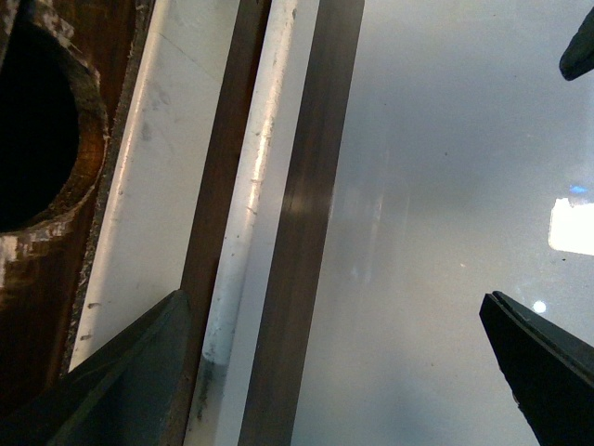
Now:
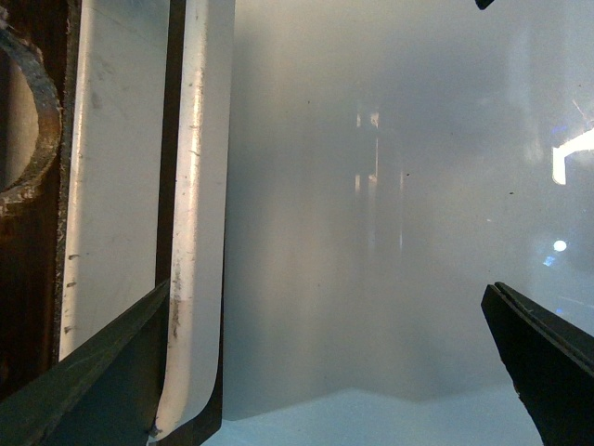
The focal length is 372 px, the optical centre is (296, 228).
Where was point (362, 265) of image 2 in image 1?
hidden
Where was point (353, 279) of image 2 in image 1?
hidden
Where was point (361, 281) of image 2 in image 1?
hidden
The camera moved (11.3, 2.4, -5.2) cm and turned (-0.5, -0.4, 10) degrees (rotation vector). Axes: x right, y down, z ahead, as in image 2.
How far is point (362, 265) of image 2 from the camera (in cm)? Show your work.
Match in image 1: hidden, so can't triangulate
Estimated depth: about 23.7 cm
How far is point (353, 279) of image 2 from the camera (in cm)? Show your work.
Match in image 1: hidden, so can't triangulate
Estimated depth: about 23.7 cm
